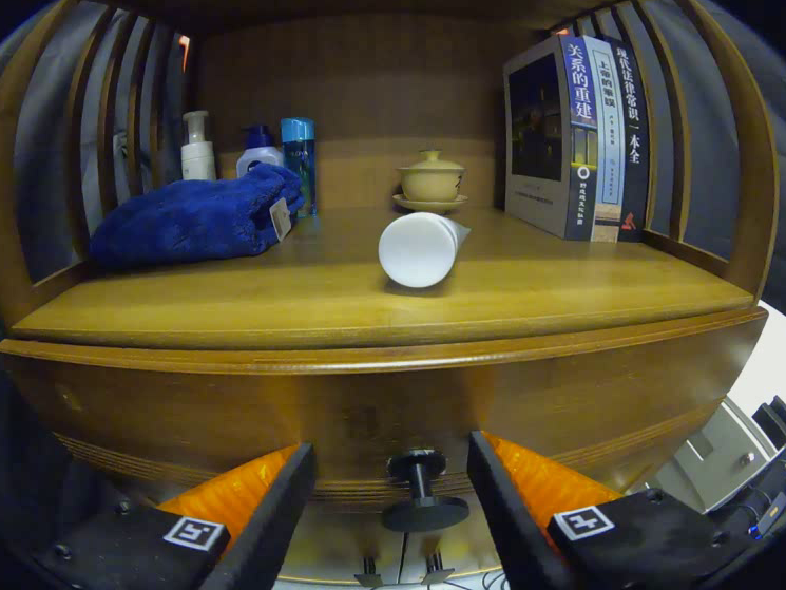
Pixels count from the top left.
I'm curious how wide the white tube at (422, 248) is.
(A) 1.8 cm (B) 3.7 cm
B
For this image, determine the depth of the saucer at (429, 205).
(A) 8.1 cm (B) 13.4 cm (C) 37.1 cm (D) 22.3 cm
C
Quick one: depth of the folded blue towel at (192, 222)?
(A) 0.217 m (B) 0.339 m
A
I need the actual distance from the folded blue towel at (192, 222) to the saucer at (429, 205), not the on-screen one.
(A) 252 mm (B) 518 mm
A
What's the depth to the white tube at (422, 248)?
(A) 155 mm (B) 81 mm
A
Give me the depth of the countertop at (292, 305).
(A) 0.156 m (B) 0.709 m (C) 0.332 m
A
